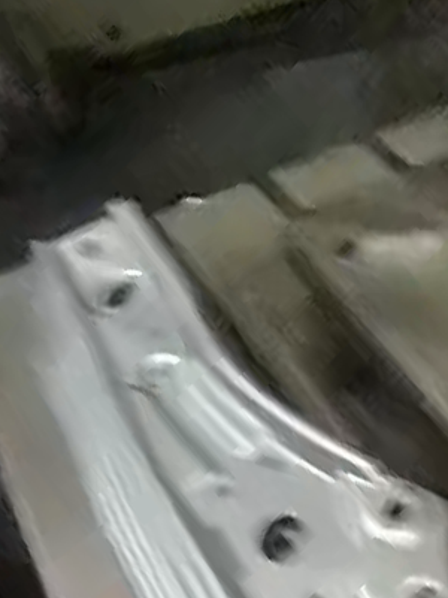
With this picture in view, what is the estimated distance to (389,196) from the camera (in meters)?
0.61

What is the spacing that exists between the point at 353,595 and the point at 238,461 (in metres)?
0.10

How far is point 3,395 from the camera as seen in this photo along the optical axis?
737mm

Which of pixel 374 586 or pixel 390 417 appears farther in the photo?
pixel 390 417

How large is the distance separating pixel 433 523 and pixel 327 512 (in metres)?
0.05

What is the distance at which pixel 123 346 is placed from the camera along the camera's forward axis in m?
0.60

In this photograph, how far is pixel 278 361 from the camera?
76.6 centimetres

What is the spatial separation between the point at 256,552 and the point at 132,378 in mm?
150

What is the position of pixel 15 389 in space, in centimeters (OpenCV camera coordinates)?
(-15.8, 6.8, 73.5)

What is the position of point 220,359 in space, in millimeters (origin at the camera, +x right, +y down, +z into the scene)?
(-2, 36, 577)

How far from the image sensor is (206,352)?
0.58 m

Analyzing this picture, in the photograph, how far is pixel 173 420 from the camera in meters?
0.56

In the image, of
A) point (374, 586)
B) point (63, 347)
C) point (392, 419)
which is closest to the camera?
point (374, 586)

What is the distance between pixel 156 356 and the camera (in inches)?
23.11

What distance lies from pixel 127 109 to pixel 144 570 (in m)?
0.55

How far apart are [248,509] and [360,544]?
0.209ft

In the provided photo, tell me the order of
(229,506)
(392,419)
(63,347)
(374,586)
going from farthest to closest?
(63,347) → (392,419) → (229,506) → (374,586)

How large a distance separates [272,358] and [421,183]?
21.2 cm

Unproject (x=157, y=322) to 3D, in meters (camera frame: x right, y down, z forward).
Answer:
(-0.042, 0.014, 0.604)

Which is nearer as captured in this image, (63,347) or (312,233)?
(312,233)

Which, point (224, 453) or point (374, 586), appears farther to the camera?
point (224, 453)

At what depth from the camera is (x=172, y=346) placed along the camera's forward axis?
59.1 centimetres

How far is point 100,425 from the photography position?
1.904ft
